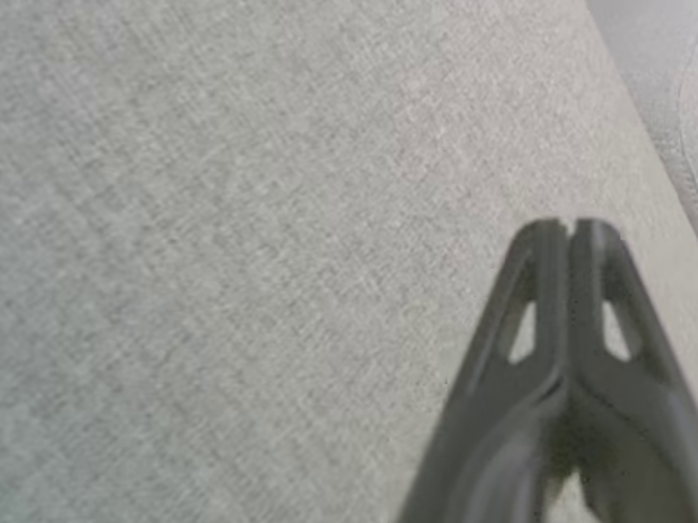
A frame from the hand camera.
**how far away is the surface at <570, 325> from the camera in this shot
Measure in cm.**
Estimated at 8.3 centimetres.

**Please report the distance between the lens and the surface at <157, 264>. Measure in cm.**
Estimated at 15.9 centimetres.

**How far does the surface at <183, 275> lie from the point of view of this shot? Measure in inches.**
That's 6.4 inches.

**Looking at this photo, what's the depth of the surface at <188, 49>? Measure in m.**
Approximately 0.175 metres.

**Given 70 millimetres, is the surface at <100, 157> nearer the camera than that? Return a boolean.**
false

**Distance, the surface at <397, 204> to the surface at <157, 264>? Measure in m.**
I'd say 0.068 metres.

